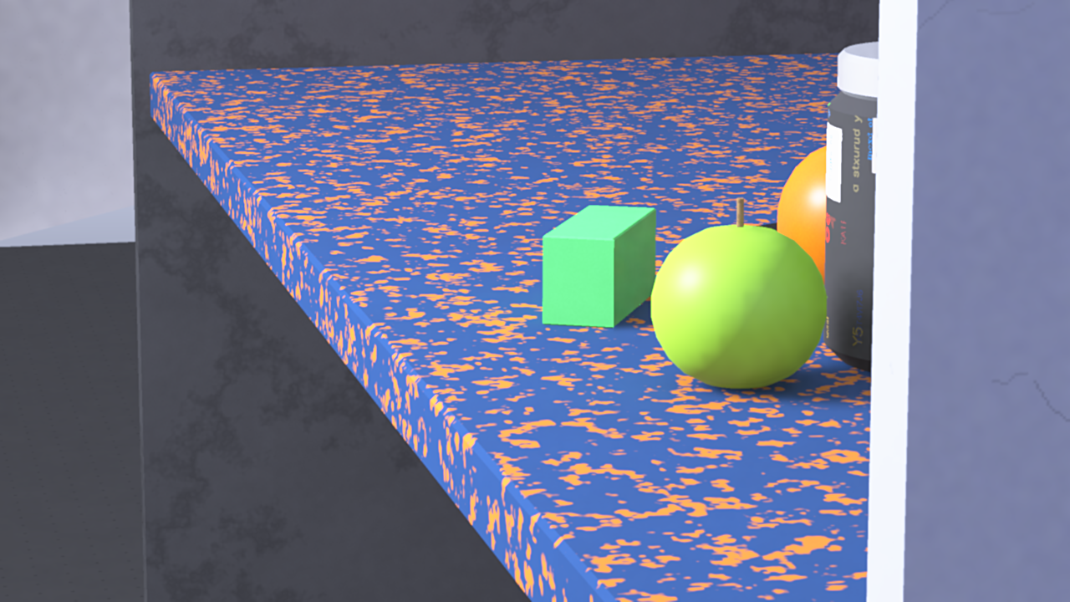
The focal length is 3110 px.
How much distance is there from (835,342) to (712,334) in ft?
0.252

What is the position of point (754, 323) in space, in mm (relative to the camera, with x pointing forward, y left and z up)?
(1063, -75, -8)

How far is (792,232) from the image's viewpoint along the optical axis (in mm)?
1228

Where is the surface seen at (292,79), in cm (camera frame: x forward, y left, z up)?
(194.0, 15.2, 13.8)

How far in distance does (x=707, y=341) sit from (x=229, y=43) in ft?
3.184

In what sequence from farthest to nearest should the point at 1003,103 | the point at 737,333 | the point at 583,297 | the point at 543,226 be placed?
the point at 543,226 > the point at 583,297 > the point at 737,333 > the point at 1003,103

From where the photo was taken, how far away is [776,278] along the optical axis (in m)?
1.066

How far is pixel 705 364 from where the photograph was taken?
3.522 feet

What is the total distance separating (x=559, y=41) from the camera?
2035 mm

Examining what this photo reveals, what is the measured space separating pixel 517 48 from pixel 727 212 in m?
0.597

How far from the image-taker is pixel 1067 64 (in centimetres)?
56.3

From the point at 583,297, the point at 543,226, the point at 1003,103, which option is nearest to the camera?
the point at 1003,103

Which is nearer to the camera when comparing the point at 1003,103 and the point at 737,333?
the point at 1003,103

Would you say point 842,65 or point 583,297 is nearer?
point 842,65

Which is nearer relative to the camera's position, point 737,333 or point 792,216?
point 737,333

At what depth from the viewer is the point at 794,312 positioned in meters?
1.068

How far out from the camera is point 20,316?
16.265ft

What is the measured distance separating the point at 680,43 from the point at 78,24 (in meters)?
3.871

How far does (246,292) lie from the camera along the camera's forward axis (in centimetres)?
202.1

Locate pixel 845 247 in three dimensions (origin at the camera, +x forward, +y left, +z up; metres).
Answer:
(1.113, -0.111, 0.019)

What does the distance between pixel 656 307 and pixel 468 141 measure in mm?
607

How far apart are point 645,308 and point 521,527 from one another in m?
0.298

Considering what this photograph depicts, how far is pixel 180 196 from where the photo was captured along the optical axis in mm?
1999
